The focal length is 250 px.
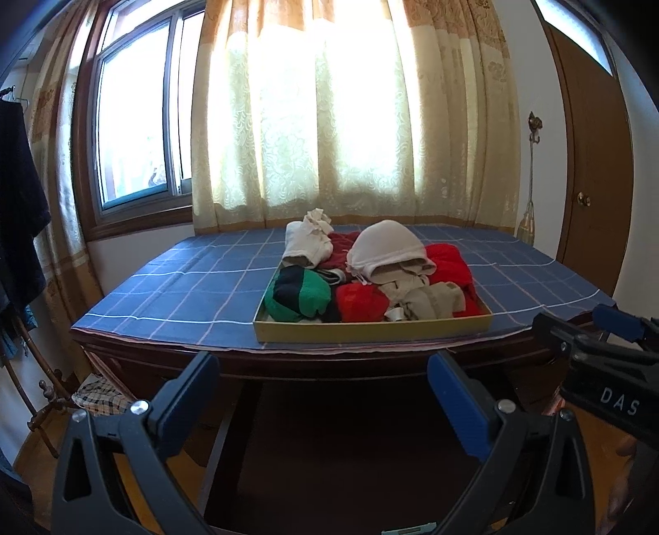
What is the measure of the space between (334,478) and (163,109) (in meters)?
1.222

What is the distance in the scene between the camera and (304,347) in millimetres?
287

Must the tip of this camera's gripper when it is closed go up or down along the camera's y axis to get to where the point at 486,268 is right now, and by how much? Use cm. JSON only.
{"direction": "up", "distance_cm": 6.4}

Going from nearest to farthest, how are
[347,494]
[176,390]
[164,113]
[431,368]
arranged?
[176,390]
[431,368]
[347,494]
[164,113]

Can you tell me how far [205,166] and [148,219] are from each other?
37.8 cm

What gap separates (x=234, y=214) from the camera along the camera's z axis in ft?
2.602

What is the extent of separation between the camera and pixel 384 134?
639mm

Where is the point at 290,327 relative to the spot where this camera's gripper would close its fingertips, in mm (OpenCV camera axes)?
(-37, 18, 154)

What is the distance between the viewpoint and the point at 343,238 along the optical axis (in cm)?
47.4

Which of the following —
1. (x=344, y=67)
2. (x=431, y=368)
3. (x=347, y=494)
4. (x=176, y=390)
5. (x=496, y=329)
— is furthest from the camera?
(x=344, y=67)

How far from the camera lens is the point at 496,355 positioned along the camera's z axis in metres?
0.282

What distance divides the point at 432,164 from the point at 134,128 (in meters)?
1.239

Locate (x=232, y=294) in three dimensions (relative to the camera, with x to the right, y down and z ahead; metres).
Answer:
(-0.155, 0.023, 0.415)

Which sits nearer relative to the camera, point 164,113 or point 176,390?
point 176,390

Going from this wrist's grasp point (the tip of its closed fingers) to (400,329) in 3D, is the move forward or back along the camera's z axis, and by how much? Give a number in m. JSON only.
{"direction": "forward", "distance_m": 0.148}

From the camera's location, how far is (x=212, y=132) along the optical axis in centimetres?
64.3

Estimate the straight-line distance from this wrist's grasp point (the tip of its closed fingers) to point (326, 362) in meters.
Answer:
0.160

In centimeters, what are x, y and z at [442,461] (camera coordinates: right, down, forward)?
(17.0, 25.5, 25.9)

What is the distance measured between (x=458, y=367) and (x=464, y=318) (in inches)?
8.41

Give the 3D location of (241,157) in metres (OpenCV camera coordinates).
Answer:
(-0.252, -0.385, 0.685)

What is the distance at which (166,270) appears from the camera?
53.6 centimetres

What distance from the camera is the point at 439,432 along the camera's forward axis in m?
0.304

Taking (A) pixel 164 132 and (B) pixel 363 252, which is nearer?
(B) pixel 363 252

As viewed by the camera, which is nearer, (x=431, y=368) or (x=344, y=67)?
(x=431, y=368)

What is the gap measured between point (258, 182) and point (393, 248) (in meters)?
0.571

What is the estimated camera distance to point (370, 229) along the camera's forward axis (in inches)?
14.29

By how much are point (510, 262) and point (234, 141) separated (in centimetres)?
84.8
